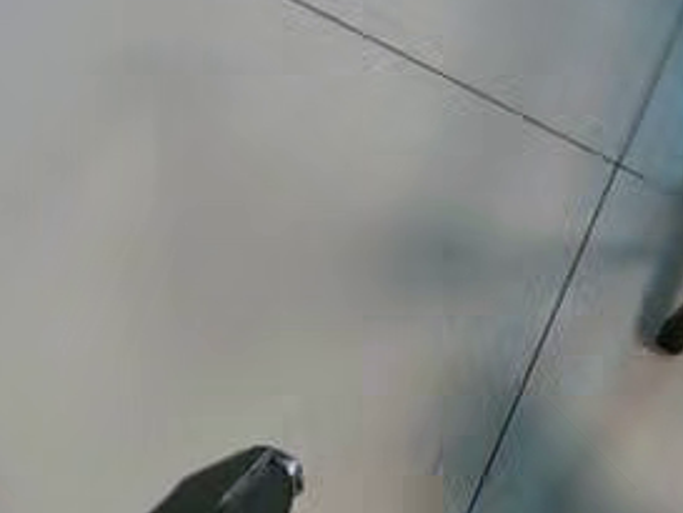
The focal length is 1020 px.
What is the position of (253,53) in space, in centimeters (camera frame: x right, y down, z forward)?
(-6.5, -15.8, 84.5)

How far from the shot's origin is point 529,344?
781 millimetres

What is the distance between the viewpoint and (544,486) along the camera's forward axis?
72.6 cm

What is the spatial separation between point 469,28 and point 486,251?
0.201 m

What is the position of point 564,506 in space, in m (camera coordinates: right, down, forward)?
(0.162, 0.183, 0.721)

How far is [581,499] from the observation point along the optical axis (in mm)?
726

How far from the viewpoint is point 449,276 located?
2.609 ft

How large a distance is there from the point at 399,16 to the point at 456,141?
12.1 cm

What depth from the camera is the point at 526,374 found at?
2.523 feet

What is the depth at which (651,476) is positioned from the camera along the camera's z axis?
744 millimetres

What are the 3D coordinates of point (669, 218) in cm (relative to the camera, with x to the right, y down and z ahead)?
(27.6, -3.3, 83.7)

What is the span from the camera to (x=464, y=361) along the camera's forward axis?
768mm

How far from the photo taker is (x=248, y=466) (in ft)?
0.339

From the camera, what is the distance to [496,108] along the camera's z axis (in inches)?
33.72
